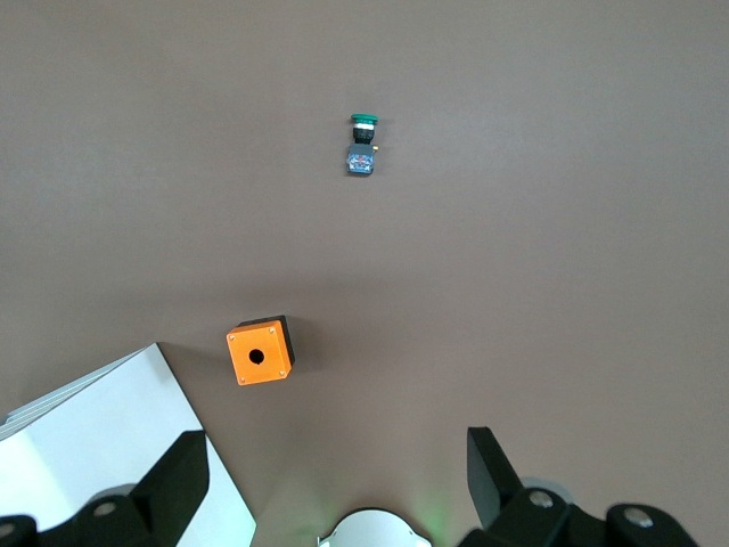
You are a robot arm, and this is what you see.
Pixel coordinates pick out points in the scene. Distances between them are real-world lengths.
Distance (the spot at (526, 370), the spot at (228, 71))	0.614 m
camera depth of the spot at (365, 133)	0.595 m
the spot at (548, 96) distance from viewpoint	0.596 m
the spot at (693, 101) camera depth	0.588 m
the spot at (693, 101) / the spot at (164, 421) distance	0.849 m
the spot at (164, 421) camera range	0.621 m
